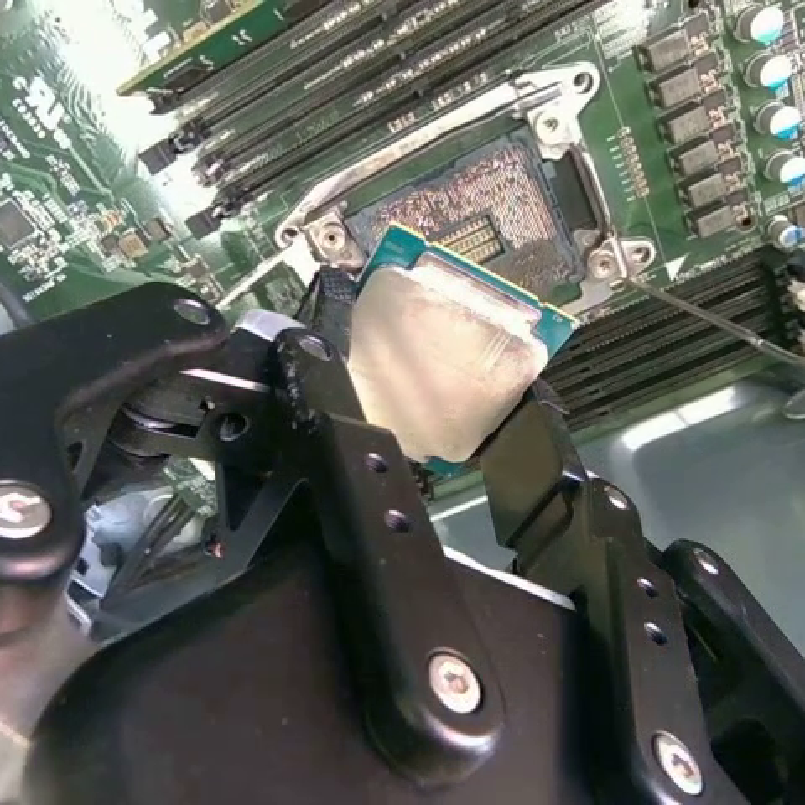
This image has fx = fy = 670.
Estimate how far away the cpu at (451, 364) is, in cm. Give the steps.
Real size ~ 4.2 cm
Edge pixels: (352, 309), (517, 401)
Apparent size = sqrt((517 - 352)**2 + (401 - 309)**2) = 189 px
Depth = focal length * real size / apparent size = 670 * 4.2 / 189 = 14.9 cm
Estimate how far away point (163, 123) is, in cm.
18.3
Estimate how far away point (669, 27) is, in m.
0.173
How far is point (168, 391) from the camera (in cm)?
9.9
